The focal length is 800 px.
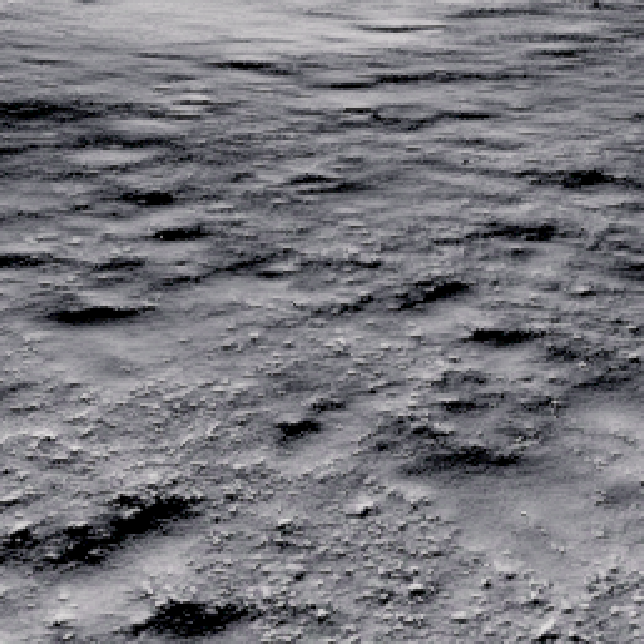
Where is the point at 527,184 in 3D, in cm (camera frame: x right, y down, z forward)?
(285, -183, 1117)

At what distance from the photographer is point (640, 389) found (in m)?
6.78

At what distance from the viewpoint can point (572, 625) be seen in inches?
180

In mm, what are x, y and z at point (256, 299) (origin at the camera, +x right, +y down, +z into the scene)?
(-603, -170, 8457)

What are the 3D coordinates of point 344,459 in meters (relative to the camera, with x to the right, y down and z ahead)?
(0.19, 1.07, 6.12)

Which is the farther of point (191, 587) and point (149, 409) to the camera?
point (149, 409)

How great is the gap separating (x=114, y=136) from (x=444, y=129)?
4937mm

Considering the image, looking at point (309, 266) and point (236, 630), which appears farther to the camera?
point (309, 266)

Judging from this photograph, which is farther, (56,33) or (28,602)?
(56,33)

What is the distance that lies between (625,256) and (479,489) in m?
4.63

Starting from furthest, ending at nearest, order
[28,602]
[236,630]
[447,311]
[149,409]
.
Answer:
[447,311]
[149,409]
[28,602]
[236,630]

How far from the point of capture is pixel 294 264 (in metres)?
9.15

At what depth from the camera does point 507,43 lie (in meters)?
18.6

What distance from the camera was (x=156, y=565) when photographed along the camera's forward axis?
5259mm

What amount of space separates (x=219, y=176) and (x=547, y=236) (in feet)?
14.8

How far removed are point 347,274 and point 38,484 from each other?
4.04 metres

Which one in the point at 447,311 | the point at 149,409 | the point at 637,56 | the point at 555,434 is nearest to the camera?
the point at 555,434

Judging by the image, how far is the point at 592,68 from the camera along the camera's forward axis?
16.8 metres

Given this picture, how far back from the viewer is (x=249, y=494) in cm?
582

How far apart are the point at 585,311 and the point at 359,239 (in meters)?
2.86

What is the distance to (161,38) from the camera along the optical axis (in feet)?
60.5

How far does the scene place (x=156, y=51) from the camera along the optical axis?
687 inches

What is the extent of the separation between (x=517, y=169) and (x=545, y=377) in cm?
542
